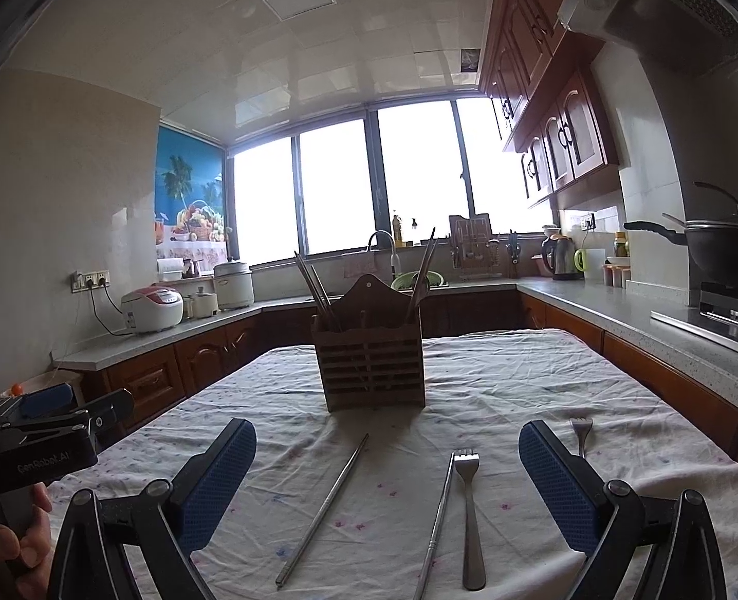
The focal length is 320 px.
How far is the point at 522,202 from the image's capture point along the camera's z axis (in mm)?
2057

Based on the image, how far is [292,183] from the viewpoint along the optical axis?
2.489 metres

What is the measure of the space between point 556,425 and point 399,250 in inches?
74.58

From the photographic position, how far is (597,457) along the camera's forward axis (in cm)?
21.5

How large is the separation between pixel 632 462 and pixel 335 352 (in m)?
0.383

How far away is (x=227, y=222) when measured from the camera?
2576 mm

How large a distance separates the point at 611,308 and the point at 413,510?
0.719 meters

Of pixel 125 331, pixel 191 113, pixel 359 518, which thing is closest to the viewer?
pixel 359 518

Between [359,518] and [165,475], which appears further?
[165,475]

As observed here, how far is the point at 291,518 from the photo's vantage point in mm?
215

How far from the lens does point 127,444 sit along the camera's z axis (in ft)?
1.101

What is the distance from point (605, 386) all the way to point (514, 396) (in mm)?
144

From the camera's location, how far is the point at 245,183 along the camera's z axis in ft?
8.487

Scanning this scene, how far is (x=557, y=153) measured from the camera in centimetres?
125.1

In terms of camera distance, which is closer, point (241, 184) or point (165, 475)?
point (165, 475)

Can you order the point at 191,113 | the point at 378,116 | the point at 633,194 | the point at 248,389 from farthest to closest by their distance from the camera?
the point at 378,116 → the point at 191,113 → the point at 633,194 → the point at 248,389

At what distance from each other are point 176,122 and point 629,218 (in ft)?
9.181

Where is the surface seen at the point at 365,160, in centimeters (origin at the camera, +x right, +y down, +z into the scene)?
(-3.6, -110.6, 234.3)

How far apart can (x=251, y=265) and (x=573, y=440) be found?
2.727m

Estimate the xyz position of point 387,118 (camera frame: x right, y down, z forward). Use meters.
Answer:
(0.128, -1.474, 2.262)

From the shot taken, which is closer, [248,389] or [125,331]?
[248,389]

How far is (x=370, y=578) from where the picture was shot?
147 millimetres

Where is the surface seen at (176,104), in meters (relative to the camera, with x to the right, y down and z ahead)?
(-1.338, -1.383, 1.579)
